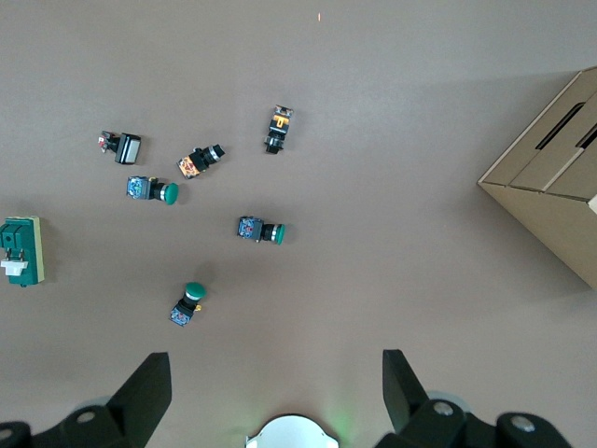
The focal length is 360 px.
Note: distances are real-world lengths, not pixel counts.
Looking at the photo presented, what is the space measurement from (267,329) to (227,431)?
0.815 feet

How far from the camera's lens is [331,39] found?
1.923 ft

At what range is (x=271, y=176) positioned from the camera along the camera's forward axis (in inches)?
24.88

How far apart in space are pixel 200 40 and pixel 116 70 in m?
0.15

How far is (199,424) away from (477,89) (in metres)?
0.82

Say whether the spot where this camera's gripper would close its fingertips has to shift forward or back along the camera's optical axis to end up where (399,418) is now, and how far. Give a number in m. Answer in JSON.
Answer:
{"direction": "back", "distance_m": 0.039}

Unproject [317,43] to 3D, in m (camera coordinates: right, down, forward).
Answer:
(0.027, -0.298, 0.587)

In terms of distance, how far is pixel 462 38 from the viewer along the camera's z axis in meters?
0.58

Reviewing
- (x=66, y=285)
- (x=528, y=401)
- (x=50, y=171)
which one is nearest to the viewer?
(x=50, y=171)

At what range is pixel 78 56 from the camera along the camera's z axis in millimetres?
592

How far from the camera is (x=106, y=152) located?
624 mm

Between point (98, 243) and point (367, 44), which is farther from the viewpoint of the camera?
point (98, 243)

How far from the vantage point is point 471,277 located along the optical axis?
670mm

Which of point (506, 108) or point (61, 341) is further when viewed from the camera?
point (61, 341)

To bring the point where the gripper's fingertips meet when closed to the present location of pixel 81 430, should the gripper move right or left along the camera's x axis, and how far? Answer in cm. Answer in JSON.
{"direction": "left", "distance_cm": 4.9}

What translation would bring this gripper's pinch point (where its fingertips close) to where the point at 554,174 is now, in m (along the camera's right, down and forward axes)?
(0.341, -0.127, 0.302)

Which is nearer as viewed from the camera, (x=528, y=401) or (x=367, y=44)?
(x=367, y=44)

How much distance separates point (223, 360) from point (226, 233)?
25.7 centimetres

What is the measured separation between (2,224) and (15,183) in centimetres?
8.2

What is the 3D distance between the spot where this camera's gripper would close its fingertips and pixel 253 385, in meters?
0.62

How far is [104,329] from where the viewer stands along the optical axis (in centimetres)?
69.4

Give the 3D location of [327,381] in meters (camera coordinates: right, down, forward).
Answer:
(0.054, 0.309, 0.715)

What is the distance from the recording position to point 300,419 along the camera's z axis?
28.48 inches

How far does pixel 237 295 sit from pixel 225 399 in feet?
0.74

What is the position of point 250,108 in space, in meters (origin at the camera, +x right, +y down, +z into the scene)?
(-0.085, -0.197, 0.609)

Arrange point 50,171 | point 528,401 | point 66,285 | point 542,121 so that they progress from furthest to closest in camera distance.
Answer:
1. point 528,401
2. point 66,285
3. point 50,171
4. point 542,121

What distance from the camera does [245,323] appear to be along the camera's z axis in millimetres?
690
